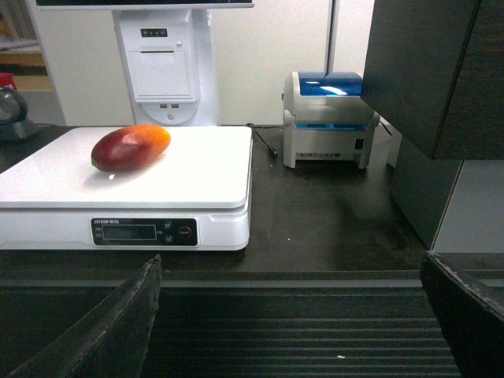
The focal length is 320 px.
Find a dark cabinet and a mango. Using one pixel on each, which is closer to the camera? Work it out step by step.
Dark cabinet: pixel (434, 72), depth ≈ 30.3 cm
Mango: pixel (130, 147), depth ≈ 42.0 cm
Depths: 30.3 < 42.0
Closer: dark cabinet
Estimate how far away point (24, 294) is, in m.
0.41
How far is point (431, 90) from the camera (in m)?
0.31
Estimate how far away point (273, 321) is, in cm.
44.1
